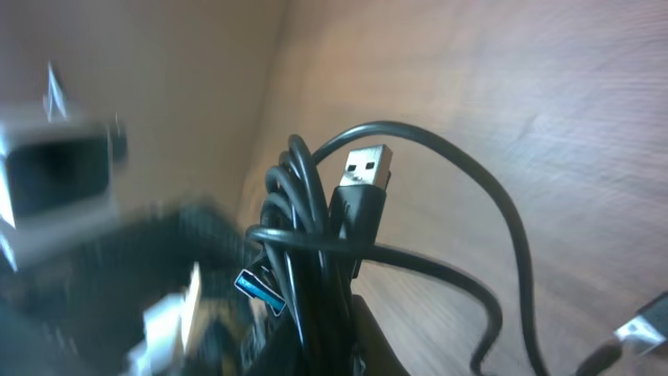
Comparing the spot at (x=593, y=159) and the spot at (x=509, y=247), the more distant object is the spot at (x=509, y=247).
The spot at (x=447, y=258) lies at roughly 0.25 m from the camera.
Given the spot at (x=501, y=277) and the spot at (x=389, y=99), the farther one from the lens is the spot at (x=389, y=99).
The spot at (x=487, y=138) sits 0.24 m from the camera.
